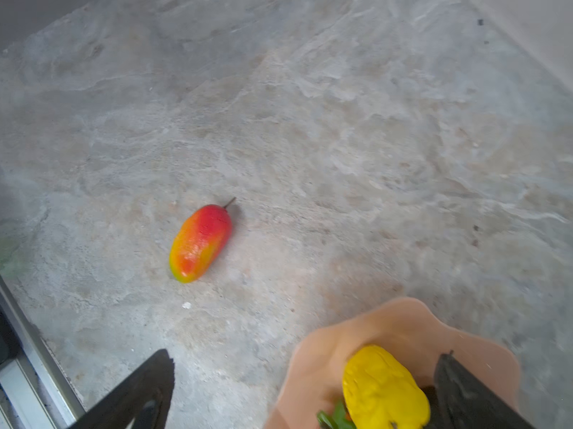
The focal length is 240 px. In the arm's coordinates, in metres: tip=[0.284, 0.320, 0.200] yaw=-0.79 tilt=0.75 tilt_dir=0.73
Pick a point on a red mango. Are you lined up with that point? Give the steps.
Red mango: at (200, 240)
Going straight down, the gripper lands at: (303, 320)
Error right in the picture ≈ -0.108 m
Error up in the picture ≈ 0.077 m
Picture right, in the arm's axes = (cos(yaw), sin(yaw)) = (cos(-0.79), sin(-0.79)) = (0.704, -0.710)
Picture up, in the arm's axes = (-sin(yaw), cos(yaw)) = (0.710, 0.704)
Move = error right × picture right + error up × picture up = -0.108 × (0.704, -0.710) + 0.077 × (0.710, 0.704) = (-0.021, 0.131) m
Goal = tip + move = (0.284, 0.320) + (-0.021, 0.131) = (0.263, 0.451) m
Length of the move = √((-0.021)² + 0.131²) = 0.133 m
Lined up (within 0.02 m)? 0.133 ≥ 0.02, so no
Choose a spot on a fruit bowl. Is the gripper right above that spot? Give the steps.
Fruit bowl: at (319, 353)
Going straight down, the gripper lands at: (303, 320)
Error right in the picture ≈ 0.017 m
Error up in the picture ≈ -0.030 m
Picture right, in the arm's axes = (cos(yaw), sin(yaw)) = (cos(-0.79), sin(-0.79)) = (0.704, -0.710)
Picture up, in the arm's axes = (-sin(yaw), cos(yaw)) = (0.710, 0.704)
Move = error right × picture right + error up × picture up = 0.017 × (0.704, -0.710) + (-0.030) × (0.710, 0.704) = (-0.009, -0.033) m
Goal = tip + move = (0.284, 0.320) + (-0.009, -0.033) = (0.275, 0.287) m
Length of the move = √((-0.009)² + (-0.033)²) = 0.034 m
Lined up (within 0.02 m)? 0.034 ≥ 0.02, so no
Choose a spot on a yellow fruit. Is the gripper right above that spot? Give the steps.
Yellow fruit: at (386, 399)
Going straight down, the gripper lands at: (303, 320)
Error right in the picture ≈ 0.066 m
Error up in the picture ≈ -0.051 m
Picture right, in the arm's axes = (cos(yaw), sin(yaw)) = (cos(-0.79), sin(-0.79)) = (0.704, -0.710)
Picture up, in the arm's axes = (-sin(yaw), cos(yaw)) = (0.710, 0.704)
Move = error right × picture right + error up × picture up = 0.066 × (0.704, -0.710) + (-0.051) × (0.710, 0.704) = (0.010, -0.083) m
Goal = tip + move = (0.284, 0.320) + (0.010, -0.083) = (0.294, 0.237) m
Length of the move = √(0.010² + (-0.083)²) = 0.084 m
Lined up (within 0.02 m)? 0.084 ≥ 0.02, so no
